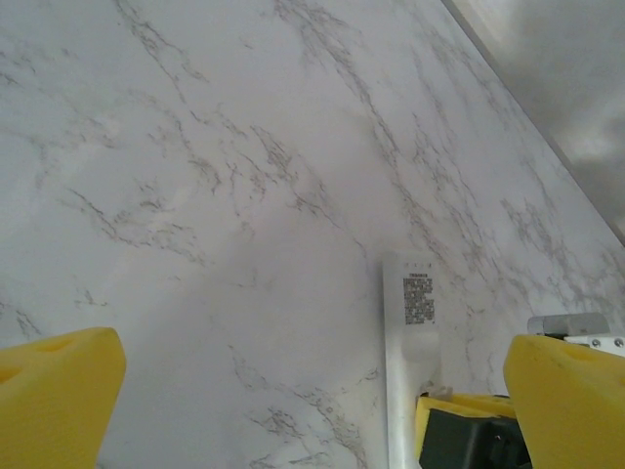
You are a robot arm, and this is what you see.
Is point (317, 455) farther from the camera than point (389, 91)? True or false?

false

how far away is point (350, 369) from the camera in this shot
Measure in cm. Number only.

27.8

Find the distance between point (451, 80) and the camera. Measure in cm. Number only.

43.4

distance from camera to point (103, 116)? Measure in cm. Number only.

22.0

